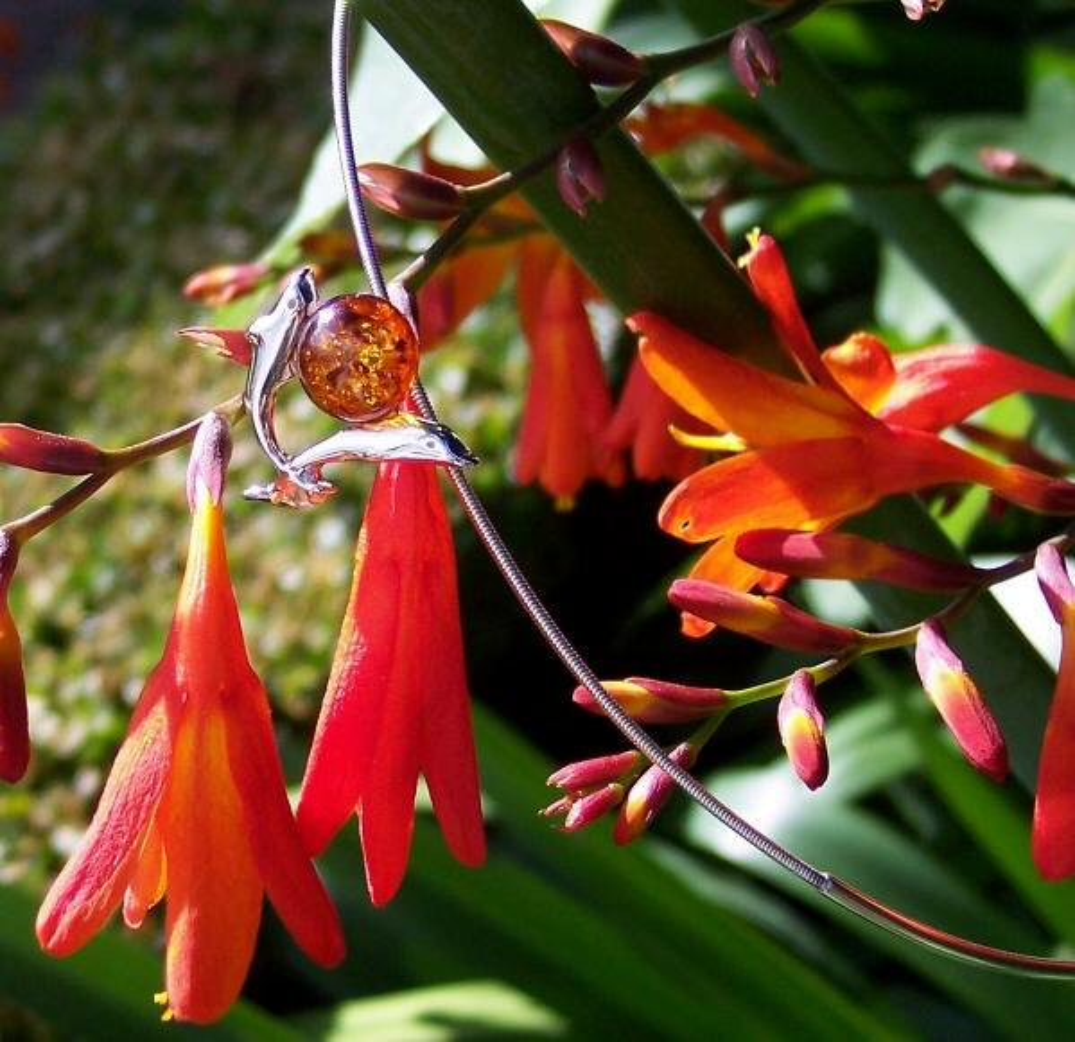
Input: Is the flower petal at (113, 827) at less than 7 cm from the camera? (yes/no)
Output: no
